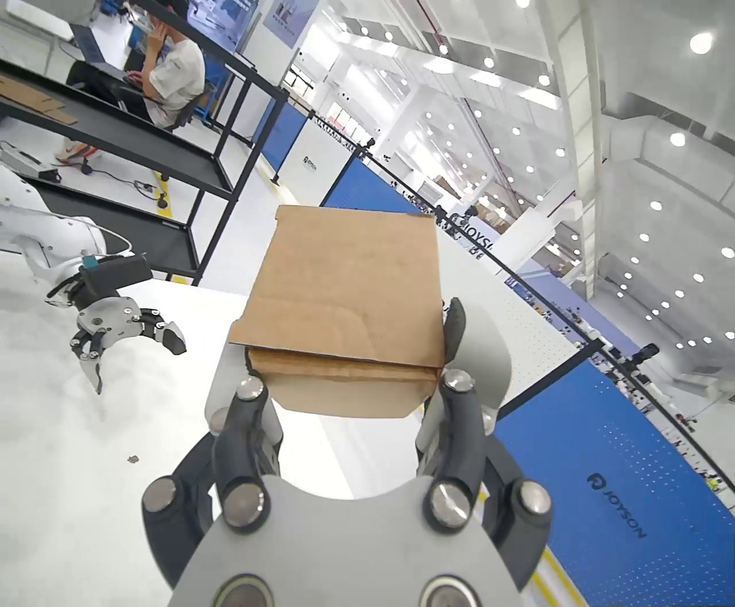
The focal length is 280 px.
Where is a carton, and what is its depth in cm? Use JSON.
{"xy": [344, 286], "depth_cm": 10.9}
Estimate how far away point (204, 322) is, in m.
0.65
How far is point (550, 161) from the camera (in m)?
4.44
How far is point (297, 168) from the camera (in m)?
3.48
